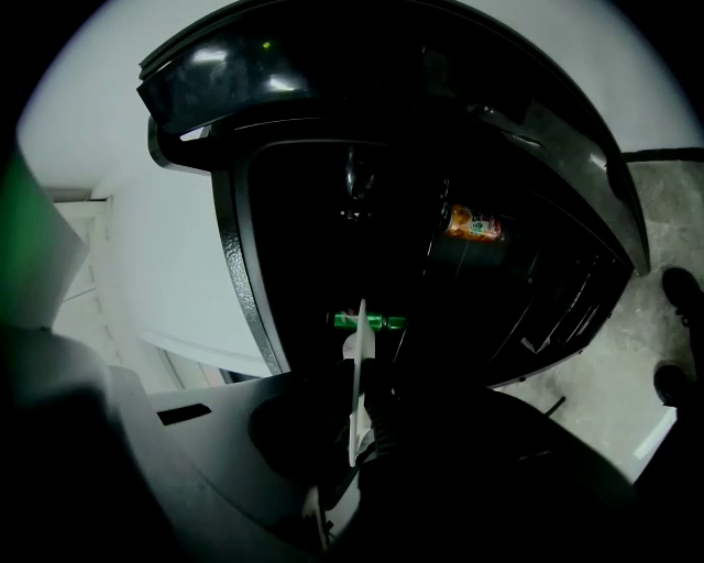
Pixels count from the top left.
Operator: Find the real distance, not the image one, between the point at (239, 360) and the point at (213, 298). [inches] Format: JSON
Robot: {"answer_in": 12.0}
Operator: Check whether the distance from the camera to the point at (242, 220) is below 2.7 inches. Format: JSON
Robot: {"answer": false}
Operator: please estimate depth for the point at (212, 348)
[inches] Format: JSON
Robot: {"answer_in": 24.2}
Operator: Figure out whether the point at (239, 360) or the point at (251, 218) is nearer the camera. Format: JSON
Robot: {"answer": "point at (251, 218)"}
